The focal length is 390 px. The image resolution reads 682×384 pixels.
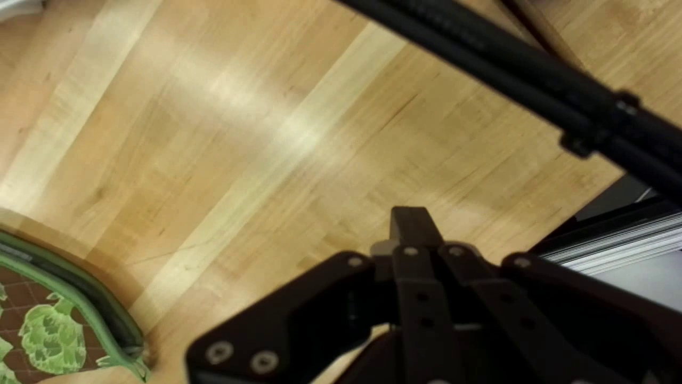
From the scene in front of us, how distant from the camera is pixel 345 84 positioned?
0.26 m

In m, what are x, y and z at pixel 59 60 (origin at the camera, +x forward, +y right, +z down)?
(0.263, -0.190, -0.089)

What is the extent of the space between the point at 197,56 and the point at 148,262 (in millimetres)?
171

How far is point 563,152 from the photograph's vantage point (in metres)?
0.28

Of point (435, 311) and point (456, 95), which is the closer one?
point (435, 311)

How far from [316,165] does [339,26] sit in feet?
0.31

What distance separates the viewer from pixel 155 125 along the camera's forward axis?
27.7 centimetres

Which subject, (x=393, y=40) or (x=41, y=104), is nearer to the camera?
(x=393, y=40)

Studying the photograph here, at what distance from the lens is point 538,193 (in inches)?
11.31

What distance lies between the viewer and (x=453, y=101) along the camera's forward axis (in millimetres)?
264

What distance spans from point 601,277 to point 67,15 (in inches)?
20.85

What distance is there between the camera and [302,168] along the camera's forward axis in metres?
0.28

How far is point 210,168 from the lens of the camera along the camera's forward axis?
287mm

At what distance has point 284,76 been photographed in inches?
10.31

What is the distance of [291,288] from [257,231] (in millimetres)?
207

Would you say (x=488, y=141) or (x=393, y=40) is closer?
(x=393, y=40)

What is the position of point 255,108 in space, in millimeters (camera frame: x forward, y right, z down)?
(270, -59, -58)

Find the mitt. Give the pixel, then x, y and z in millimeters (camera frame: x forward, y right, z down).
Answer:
(54, 339), at (320, -235, 121)
